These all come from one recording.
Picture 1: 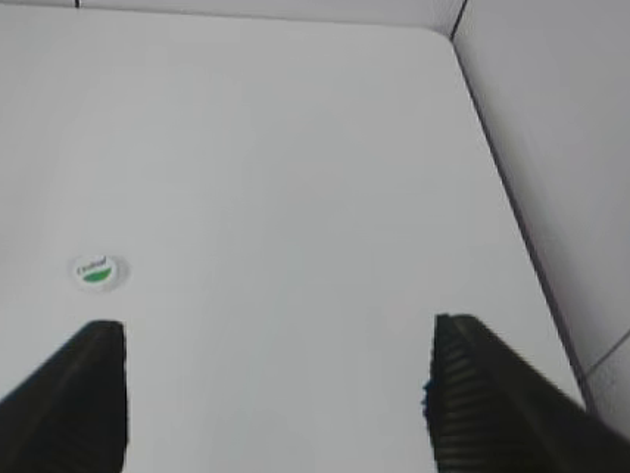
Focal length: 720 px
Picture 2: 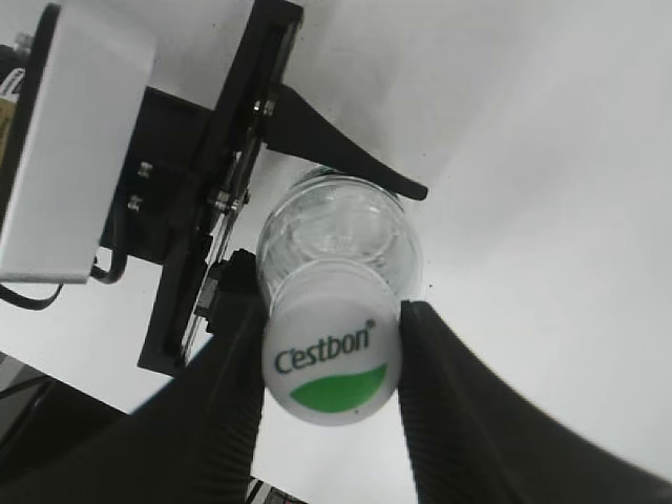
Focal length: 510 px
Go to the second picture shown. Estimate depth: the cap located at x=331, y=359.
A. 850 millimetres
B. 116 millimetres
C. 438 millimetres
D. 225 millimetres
B. 116 millimetres

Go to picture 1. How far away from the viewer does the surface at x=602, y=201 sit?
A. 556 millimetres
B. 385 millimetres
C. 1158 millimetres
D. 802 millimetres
A. 556 millimetres

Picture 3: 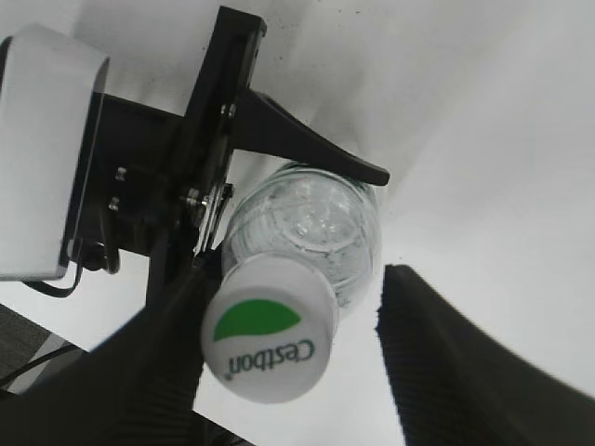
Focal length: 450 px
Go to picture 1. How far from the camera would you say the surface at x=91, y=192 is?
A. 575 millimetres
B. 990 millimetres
A. 575 millimetres

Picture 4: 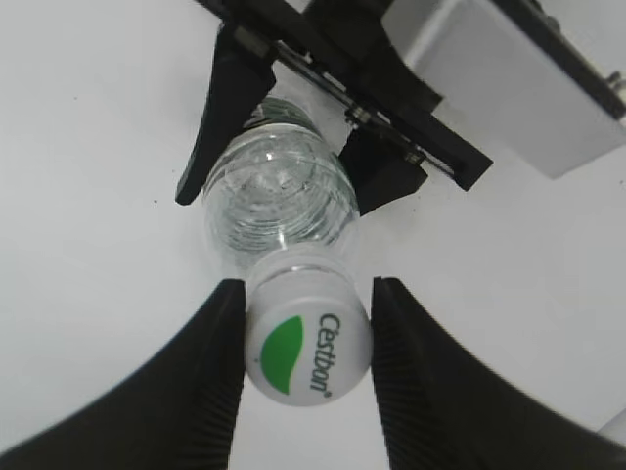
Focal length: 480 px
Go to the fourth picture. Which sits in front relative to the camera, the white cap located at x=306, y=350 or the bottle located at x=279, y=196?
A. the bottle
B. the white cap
B. the white cap

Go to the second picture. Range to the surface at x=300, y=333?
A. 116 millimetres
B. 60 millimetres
A. 116 millimetres

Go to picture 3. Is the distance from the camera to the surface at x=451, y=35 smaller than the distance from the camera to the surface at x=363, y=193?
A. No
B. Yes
A. No

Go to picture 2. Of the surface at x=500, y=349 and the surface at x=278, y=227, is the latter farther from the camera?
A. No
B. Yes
A. No

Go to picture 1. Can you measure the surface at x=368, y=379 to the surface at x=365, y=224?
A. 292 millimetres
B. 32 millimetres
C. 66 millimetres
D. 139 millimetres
D. 139 millimetres

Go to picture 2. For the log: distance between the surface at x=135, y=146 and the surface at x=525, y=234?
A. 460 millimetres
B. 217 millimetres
B. 217 millimetres

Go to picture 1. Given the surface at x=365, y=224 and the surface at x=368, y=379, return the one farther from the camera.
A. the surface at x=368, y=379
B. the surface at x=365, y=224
B. the surface at x=365, y=224

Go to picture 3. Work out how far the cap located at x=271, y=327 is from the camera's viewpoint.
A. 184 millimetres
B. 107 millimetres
B. 107 millimetres

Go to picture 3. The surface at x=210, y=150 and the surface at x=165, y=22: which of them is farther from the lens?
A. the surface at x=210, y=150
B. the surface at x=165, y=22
B. the surface at x=165, y=22

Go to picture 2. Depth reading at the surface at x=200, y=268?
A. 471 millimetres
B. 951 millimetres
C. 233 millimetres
C. 233 millimetres

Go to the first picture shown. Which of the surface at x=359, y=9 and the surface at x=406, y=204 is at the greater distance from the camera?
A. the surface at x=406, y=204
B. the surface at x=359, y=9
B. the surface at x=359, y=9

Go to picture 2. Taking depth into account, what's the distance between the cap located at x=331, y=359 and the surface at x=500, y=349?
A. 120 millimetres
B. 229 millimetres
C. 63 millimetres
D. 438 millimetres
B. 229 millimetres

